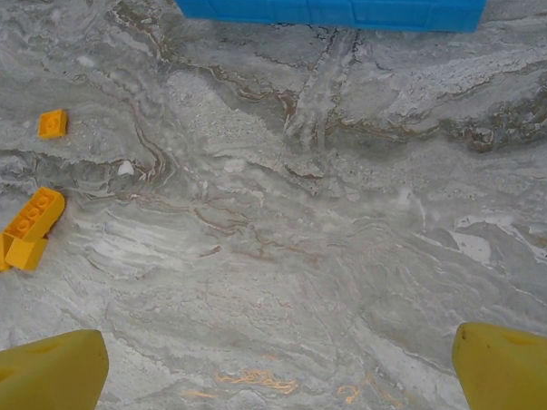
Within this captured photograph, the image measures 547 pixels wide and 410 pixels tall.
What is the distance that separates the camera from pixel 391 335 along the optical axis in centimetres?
29.2

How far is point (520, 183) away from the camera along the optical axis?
0.973ft

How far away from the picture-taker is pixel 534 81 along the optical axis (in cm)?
31.5

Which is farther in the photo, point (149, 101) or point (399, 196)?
point (149, 101)

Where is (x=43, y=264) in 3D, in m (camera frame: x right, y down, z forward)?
(-0.263, 0.068, 0.402)

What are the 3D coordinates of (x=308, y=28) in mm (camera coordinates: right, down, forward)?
(39, -195, 392)

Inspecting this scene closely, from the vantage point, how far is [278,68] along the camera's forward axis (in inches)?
15.33

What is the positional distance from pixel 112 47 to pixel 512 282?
51.7 cm

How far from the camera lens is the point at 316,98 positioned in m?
0.367

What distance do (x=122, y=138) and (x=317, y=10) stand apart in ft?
0.850

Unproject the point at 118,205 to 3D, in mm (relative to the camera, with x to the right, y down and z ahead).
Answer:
(-174, 0, 397)

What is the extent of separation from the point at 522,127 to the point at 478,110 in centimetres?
3.9

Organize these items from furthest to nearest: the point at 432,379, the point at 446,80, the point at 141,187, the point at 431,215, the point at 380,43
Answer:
the point at 141,187 → the point at 380,43 → the point at 446,80 → the point at 431,215 → the point at 432,379

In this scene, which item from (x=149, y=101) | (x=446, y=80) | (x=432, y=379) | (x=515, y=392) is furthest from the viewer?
(x=149, y=101)

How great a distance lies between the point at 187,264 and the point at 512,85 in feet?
1.148

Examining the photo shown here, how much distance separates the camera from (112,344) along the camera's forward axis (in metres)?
0.355

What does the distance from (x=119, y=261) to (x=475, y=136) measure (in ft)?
1.224

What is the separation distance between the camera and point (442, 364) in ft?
0.910

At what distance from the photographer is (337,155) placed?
0.345m

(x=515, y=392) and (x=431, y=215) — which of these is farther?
(x=431, y=215)

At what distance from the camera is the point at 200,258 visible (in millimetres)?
355

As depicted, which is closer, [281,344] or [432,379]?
[432,379]

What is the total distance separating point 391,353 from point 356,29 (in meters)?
0.322
